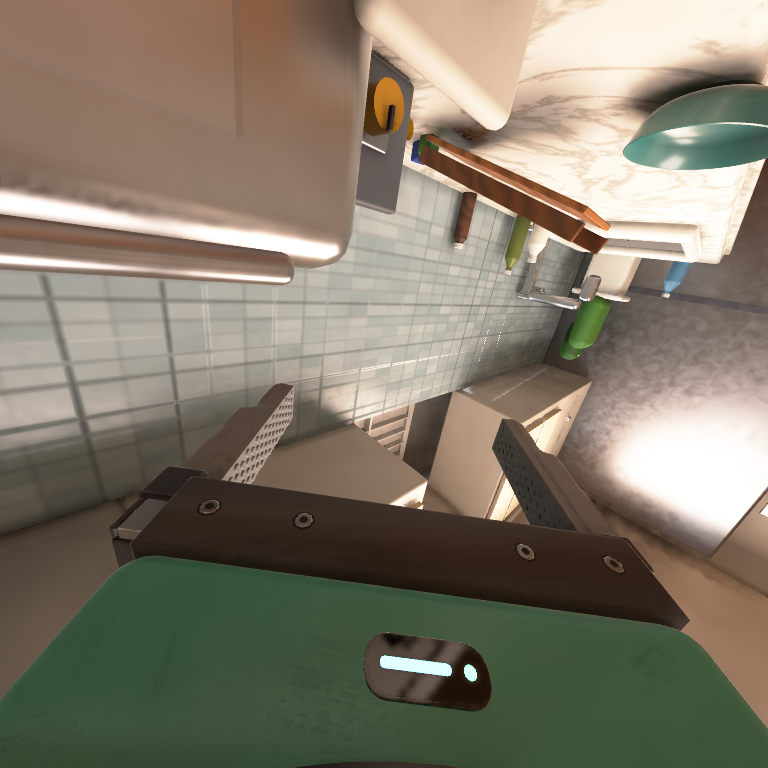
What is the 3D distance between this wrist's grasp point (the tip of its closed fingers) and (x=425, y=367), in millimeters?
1220

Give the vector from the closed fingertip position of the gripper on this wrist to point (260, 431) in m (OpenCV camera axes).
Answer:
(-0.055, 0.000, -0.045)

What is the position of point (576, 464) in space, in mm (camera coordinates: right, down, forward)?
(1556, 651, 2442)

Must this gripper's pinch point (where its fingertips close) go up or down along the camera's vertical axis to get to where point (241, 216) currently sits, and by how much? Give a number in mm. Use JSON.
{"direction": "up", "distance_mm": 96}

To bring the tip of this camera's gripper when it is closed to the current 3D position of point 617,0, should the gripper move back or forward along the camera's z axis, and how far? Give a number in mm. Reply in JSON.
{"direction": "forward", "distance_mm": 113}

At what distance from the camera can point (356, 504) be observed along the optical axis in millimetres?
73

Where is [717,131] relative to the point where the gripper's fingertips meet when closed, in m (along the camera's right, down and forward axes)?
(0.457, -0.370, 0.257)

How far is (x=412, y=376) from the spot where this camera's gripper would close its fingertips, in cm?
116.9

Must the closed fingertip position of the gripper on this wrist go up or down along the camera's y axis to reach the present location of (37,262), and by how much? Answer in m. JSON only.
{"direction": "up", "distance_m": 0.054}

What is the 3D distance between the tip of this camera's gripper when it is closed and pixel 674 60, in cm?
51.8

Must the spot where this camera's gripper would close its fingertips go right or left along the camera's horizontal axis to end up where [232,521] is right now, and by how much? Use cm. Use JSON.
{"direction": "left", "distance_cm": 3.9}

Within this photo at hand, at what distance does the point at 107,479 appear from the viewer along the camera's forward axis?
2.227 feet

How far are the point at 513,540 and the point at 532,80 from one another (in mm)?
584

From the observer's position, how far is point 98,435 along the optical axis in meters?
0.64

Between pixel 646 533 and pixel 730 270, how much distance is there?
1.90 meters

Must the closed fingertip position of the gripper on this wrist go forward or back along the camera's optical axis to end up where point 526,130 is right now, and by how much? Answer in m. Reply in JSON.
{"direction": "forward", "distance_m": 0.385}

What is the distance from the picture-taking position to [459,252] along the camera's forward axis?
1.21 meters

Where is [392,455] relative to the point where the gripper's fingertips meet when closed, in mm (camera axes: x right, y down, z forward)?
(22, 224, 862)

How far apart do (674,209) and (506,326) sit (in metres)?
0.93

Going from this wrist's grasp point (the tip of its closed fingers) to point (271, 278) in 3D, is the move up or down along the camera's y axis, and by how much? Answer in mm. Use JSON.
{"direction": "up", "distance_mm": 66}
